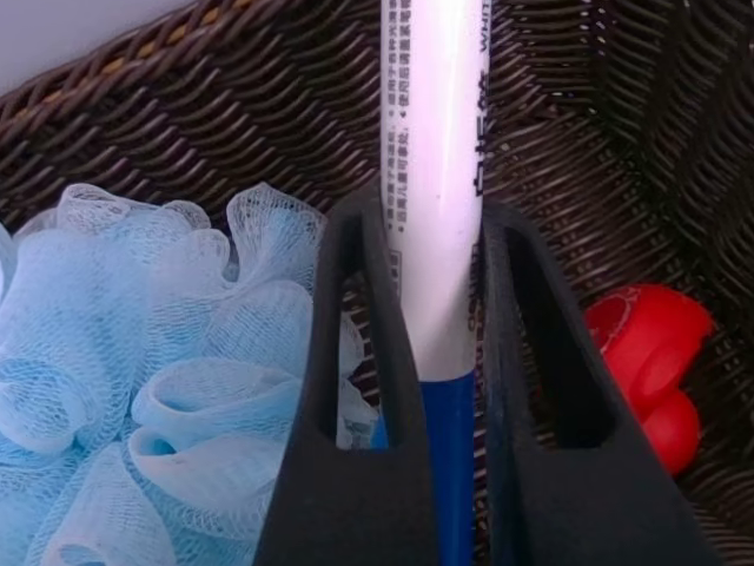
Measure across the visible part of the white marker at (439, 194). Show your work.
Physical span ≈ 1.4 cm
Endpoints: (381, 193), (481, 196)
Span in the image = √((481 - 381)² + (196 - 193)²) = 100 px
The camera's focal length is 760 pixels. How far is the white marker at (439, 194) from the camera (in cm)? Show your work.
Distance from the camera = focal length · physical span / span in the image = 760 · 1.4 / 100 = 10.6 cm
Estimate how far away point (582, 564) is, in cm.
6.7
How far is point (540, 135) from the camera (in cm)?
26.6
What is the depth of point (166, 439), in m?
0.16
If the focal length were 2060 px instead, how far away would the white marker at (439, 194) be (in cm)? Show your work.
Distance from the camera = focal length · physical span / span in the image = 2060 · 1.4 / 100 = 28.8 cm
